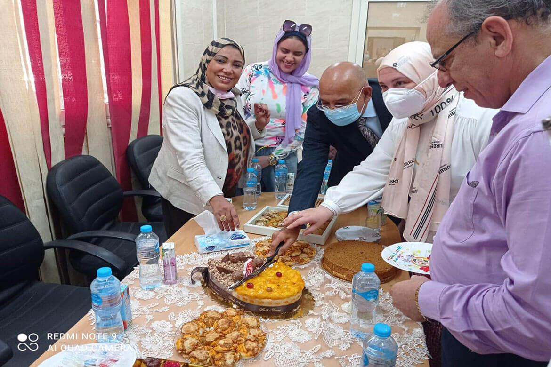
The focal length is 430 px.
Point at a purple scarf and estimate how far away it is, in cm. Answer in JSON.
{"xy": [294, 87], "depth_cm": 246.5}
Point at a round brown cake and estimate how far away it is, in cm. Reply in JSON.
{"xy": [354, 259], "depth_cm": 134.3}
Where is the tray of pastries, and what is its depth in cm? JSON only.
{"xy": [275, 223], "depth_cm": 164.5}
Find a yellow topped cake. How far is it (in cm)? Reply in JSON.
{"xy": [258, 287], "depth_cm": 116.0}
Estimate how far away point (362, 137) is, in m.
1.746
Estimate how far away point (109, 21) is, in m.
2.144
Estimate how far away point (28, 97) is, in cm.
173.0
